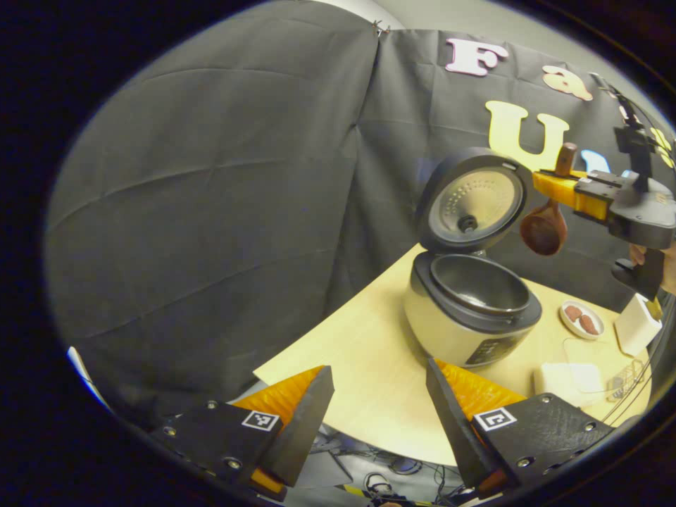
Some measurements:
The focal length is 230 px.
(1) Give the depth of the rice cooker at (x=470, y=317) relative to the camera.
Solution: 27.8 cm
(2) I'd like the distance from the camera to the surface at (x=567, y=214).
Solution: 49.8 cm
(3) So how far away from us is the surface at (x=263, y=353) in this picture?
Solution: 87.8 cm
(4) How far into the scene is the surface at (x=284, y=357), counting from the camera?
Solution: 37.3 cm
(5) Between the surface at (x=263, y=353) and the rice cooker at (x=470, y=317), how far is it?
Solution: 89.8 cm
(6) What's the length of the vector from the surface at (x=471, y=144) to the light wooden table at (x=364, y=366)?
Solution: 90.3 cm
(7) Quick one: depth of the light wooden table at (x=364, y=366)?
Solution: 36.3 cm
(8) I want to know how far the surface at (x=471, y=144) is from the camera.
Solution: 65.7 cm
